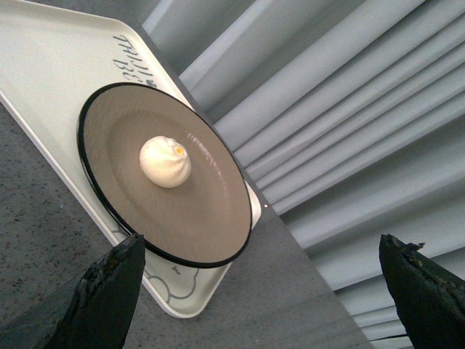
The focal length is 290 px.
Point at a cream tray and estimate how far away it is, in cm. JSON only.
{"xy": [60, 54], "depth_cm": 34.1}
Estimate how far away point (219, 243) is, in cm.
30.5
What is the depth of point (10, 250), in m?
0.202
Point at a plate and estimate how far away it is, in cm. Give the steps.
Location: (194, 223)
Opposite edges: (93, 94), (236, 257)
Size in pixels = √((236 - 93)² + (257 - 94)²) = 217 px
True size ≈ 21.3 cm
Distance = focal length × true size / size in pixels = 290 × 21.3 / 217 = 28.5 cm
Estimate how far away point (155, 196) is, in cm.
29.3
